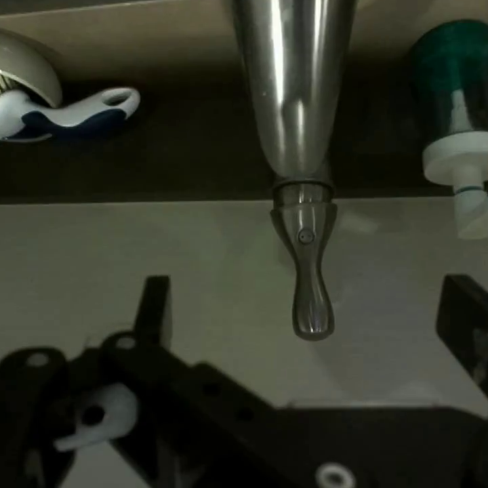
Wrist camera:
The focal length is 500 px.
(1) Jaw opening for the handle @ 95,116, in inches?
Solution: It's about 1.3 inches across.
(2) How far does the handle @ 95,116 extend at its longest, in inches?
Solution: I'd put the handle @ 95,116 at 4.0 inches.
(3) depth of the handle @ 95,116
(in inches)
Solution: Approximately 18.2 inches.
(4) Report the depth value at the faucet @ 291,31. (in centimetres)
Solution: Approximately 17.3 centimetres.
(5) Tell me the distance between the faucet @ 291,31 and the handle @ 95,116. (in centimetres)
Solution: 32.5 centimetres or so.
